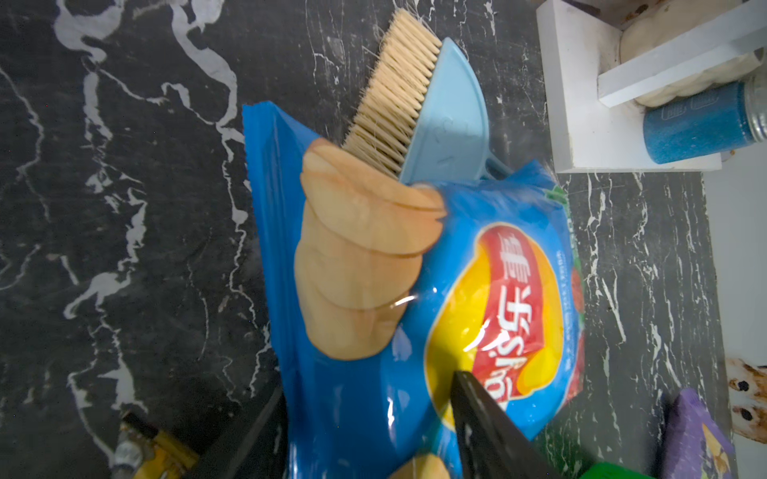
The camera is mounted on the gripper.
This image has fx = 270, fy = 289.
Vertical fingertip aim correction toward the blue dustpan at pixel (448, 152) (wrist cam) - Up
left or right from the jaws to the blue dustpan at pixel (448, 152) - Right
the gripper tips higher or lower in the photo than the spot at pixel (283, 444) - Higher
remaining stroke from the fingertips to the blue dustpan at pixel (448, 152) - 130 mm
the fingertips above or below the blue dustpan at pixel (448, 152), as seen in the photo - Below
